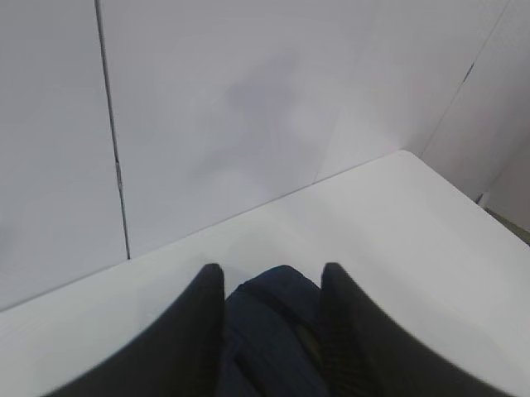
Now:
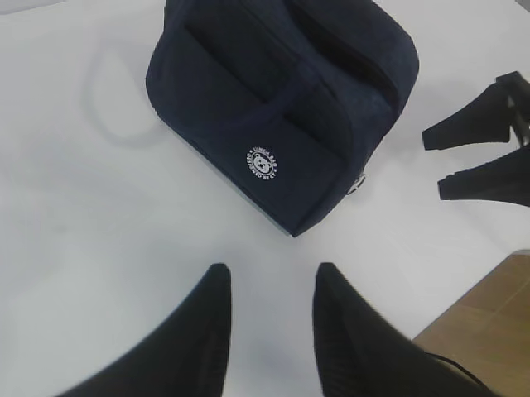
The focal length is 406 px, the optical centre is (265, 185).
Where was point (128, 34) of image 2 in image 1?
[158, 297]
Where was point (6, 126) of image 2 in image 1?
out of view
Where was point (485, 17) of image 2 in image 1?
[462, 244]
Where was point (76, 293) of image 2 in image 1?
out of view
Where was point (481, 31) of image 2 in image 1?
[460, 259]
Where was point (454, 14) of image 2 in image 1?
[434, 243]
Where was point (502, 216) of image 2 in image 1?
out of view
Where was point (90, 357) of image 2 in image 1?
out of view
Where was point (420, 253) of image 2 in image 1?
out of view
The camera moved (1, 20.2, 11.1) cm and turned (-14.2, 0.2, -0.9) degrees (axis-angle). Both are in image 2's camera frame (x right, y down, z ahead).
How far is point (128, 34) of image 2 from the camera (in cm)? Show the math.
Match in image 1: (158, 297)
Lens distortion: small
Corrected for the turn = (158, 297) rotated by (14.2, -0.2, 0.9) degrees = (159, 192)
Disparity in y = 192 - 34 = 158 px
Pixels from centre = 192 - 185 = 7 px
Depth = (focal length × move down - pixels from centre × move ahead) / disparity = (406 × 20.2 - 7 × 11.1) / 158 = (8201.2 - 77.7) / 158 = 8123.5 / 158 = 51.4 cm
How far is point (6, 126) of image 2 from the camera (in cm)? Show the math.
Match in image 1: out of view, so can't triangulate
Estimated depth ≈ 42.1 cm
